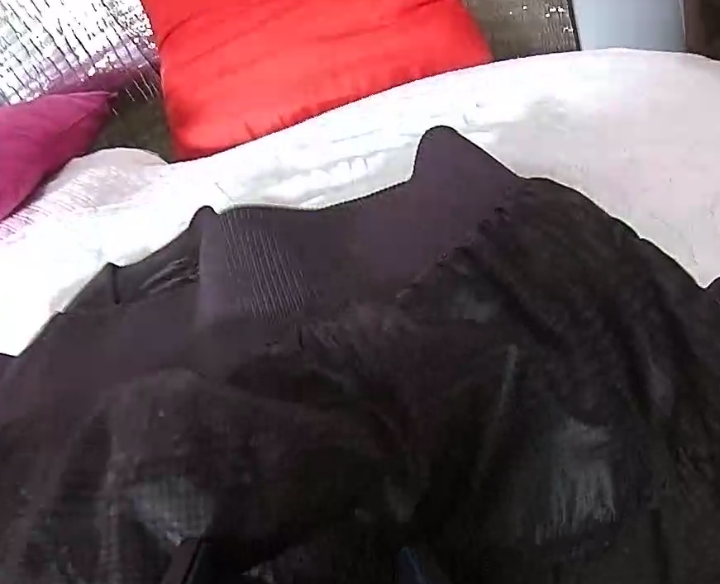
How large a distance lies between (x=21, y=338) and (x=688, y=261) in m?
0.514

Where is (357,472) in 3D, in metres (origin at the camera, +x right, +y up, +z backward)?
(0.000, -0.044, -0.120)

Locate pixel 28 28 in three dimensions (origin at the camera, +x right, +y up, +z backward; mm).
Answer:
(-541, 513, -671)

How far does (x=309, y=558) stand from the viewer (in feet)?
0.365

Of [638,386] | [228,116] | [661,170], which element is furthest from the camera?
[228,116]

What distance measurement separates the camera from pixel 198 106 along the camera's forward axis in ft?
1.929

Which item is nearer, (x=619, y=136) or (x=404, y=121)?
(x=619, y=136)

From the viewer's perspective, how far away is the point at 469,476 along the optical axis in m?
0.120

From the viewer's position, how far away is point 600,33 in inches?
28.74

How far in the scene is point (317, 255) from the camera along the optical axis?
0.675 ft

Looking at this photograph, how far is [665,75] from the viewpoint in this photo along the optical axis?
37.2cm

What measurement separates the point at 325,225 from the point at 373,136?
20.9cm

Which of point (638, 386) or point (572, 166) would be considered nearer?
point (638, 386)

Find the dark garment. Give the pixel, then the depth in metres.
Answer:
[498, 414], 0.126 metres

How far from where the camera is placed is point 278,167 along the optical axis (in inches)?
16.34

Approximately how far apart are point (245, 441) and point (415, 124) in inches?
13.25

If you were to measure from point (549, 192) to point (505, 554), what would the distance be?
0.410 ft

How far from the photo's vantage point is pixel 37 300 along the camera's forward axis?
0.411 m
